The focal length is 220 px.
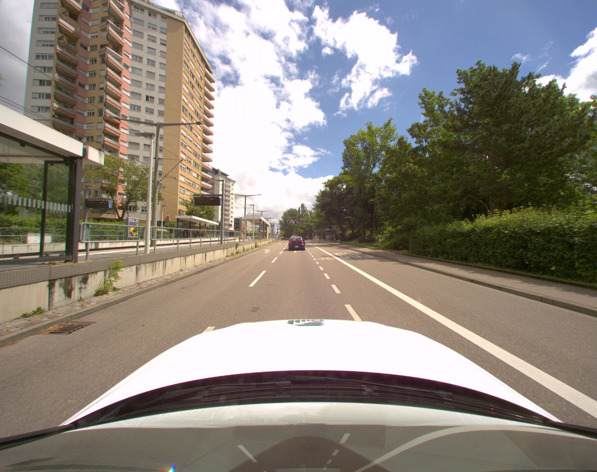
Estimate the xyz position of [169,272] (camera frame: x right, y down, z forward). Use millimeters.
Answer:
(-4998, 1410, 8388)

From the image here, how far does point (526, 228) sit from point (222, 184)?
14.9m

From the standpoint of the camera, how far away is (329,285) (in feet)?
22.2

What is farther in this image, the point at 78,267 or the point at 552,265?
the point at 552,265

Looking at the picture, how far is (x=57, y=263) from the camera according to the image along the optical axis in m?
4.77

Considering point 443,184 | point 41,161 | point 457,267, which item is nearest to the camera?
point 41,161

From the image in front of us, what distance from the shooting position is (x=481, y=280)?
6.72 metres

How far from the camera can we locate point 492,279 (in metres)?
6.79

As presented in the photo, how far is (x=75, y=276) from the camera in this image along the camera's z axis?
4.83 m

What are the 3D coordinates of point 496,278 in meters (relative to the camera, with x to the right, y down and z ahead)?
(5.95, 1.34, 6.86)

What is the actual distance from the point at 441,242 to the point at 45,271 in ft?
48.4

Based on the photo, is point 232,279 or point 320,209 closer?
point 232,279

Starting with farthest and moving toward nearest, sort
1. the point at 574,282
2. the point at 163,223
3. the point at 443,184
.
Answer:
the point at 163,223 > the point at 443,184 > the point at 574,282

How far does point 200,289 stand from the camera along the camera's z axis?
6.45m

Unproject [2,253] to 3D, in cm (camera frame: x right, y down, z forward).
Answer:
(-1383, 84, 1030)

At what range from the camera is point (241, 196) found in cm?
4609

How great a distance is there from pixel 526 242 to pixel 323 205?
39.9 metres

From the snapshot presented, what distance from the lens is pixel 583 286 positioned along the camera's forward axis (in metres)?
5.67

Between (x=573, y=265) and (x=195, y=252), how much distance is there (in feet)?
43.6

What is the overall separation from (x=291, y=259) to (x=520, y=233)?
10.7m

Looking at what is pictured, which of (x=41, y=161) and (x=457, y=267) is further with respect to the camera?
(x=457, y=267)

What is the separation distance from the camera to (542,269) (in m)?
7.17

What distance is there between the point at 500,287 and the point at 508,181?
12418mm
